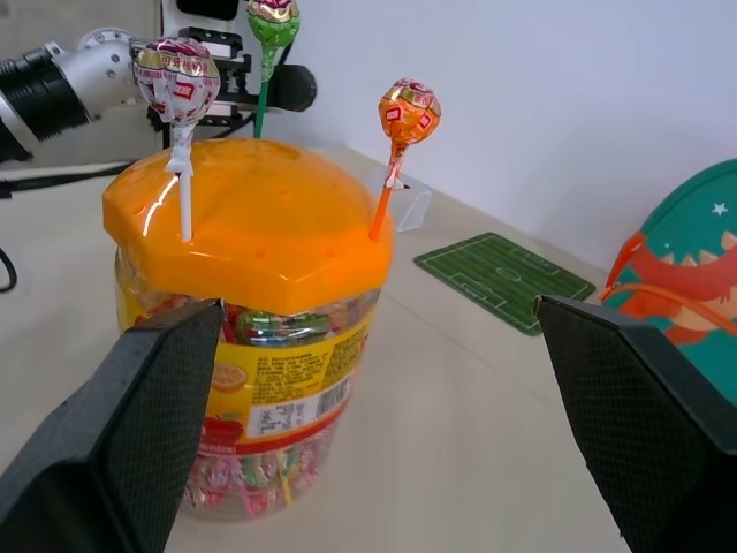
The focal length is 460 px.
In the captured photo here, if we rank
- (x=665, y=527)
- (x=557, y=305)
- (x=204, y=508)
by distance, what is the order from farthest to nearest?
(x=204, y=508) → (x=557, y=305) → (x=665, y=527)

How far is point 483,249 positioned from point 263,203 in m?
0.547

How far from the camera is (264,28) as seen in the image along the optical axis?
0.230 meters

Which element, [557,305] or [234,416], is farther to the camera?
[234,416]

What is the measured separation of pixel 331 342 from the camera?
211mm

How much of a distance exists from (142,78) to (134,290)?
0.087 meters

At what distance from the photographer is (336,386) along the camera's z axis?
237 mm

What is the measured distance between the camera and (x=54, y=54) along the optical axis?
0.326 m

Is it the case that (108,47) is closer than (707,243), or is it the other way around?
(108,47)

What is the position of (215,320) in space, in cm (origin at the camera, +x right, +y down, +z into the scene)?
(-3.1, 1.0, 9.7)

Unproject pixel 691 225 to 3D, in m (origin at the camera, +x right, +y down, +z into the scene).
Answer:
(0.381, -0.058, 0.517)

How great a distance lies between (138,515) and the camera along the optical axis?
62 mm

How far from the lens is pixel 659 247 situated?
0.536 meters

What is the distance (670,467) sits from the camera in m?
0.061

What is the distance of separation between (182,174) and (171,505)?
13.0cm

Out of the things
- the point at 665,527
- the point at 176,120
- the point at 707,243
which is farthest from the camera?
the point at 707,243

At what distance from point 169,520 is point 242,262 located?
4.67 inches

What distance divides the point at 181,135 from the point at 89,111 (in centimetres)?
23.6

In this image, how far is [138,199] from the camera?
0.635 ft

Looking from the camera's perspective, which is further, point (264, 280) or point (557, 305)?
point (264, 280)

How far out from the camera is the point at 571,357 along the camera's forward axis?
0.087m

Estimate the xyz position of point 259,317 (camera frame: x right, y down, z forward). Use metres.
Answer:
(-0.043, 0.018, 0.191)
